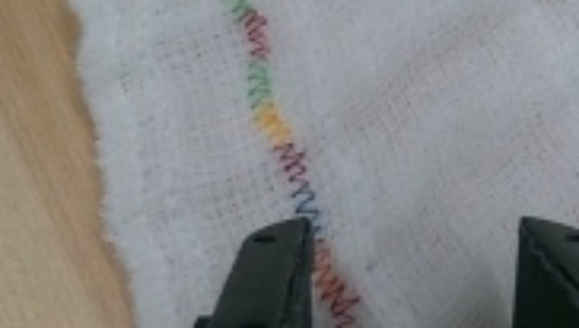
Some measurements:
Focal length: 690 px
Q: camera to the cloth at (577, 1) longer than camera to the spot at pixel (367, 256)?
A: yes
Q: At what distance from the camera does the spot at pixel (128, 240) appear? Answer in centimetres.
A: around 11.2 centimetres
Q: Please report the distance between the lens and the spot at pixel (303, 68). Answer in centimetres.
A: around 11.7 centimetres
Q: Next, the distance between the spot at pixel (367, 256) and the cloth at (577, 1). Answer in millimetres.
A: around 70 millimetres
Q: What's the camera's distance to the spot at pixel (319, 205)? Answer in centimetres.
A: around 10.3 centimetres
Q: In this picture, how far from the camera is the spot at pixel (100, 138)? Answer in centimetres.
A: around 12.9 centimetres
